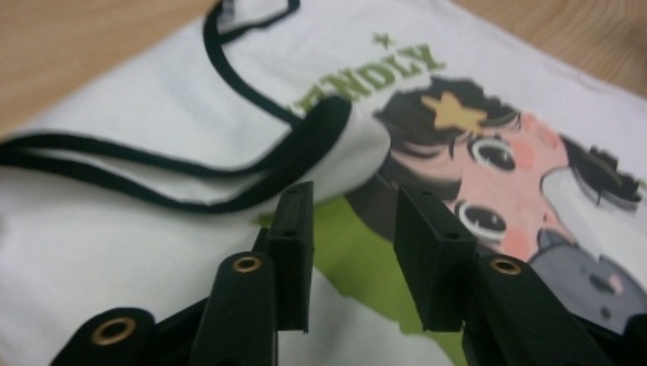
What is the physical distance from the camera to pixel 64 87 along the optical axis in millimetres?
175

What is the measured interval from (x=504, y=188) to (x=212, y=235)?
135mm

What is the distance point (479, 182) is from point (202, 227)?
0.13m

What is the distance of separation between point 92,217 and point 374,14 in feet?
0.77

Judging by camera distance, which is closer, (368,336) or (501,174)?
(368,336)

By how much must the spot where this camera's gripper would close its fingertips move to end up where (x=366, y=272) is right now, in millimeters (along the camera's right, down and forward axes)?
(7, 26, 12)

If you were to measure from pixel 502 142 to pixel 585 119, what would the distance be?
2.70 inches

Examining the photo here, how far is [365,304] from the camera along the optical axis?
4.65 inches

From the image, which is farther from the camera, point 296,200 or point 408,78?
point 408,78

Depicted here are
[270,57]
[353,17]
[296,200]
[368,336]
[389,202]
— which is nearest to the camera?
[296,200]

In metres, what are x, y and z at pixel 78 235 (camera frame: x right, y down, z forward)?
(-0.091, 0.019, 0.121)

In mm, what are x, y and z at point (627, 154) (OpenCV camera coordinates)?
(172, -16, 186)

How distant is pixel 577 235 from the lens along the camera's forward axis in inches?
5.79

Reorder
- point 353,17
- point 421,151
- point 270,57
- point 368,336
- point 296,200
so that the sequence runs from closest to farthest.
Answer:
point 296,200, point 368,336, point 421,151, point 270,57, point 353,17

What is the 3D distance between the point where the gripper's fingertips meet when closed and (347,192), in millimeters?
35

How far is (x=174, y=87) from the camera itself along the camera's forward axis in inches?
6.52

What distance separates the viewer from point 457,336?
0.11 m

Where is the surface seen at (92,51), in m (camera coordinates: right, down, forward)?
(-0.139, -0.080, 0.197)

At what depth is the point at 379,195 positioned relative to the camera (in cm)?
14.9

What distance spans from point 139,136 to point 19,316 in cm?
7.6

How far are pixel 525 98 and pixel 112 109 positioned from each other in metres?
0.23

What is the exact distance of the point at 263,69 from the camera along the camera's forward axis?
195 millimetres

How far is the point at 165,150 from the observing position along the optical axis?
14.3 cm

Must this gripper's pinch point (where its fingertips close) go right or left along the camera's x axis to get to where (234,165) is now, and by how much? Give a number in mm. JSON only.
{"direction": "left", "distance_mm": 49}

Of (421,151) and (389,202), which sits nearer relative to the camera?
(389,202)

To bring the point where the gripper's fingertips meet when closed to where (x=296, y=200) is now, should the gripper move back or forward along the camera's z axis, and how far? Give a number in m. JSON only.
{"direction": "back", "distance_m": 0.024}

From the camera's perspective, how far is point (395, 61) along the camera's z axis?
0.717ft
